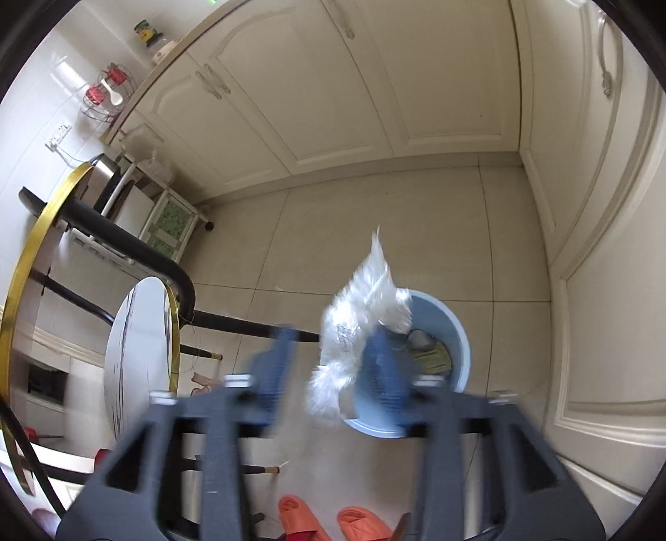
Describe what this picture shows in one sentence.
A two-fingered gripper holds a crumpled clear plastic bag over a round bucket on a tiled kitchen floor, with cabinets behind and someone's slippers at the bottom edge.

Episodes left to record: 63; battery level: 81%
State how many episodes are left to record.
There are 63 episodes left to record.

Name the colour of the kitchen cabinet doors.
Cream or off-white

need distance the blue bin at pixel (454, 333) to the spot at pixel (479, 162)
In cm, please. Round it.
~66 centimetres

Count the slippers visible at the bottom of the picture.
Two slippers

